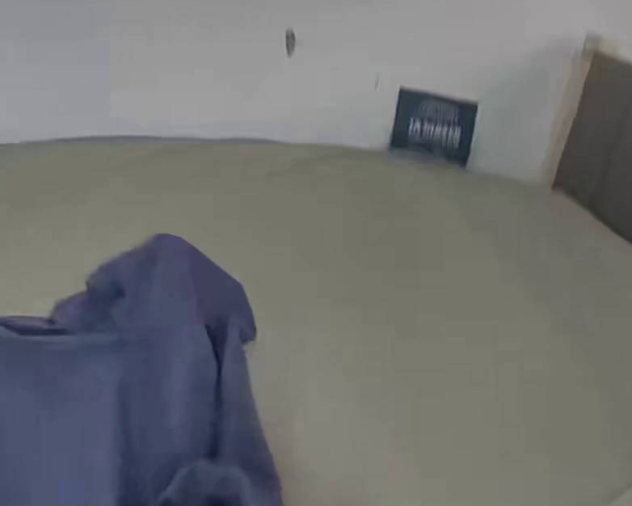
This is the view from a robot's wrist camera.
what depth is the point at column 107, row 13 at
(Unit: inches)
I'd say 28.6 inches.
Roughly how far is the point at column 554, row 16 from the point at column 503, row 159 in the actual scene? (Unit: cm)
Just about 34.4 centimeters.
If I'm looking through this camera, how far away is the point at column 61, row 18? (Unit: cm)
Depth: 71.0 centimeters.
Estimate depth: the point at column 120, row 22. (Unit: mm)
740 millimeters or so.
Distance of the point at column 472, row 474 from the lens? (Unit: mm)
Somewhere near 277 millimeters.
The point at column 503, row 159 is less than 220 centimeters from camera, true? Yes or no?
yes
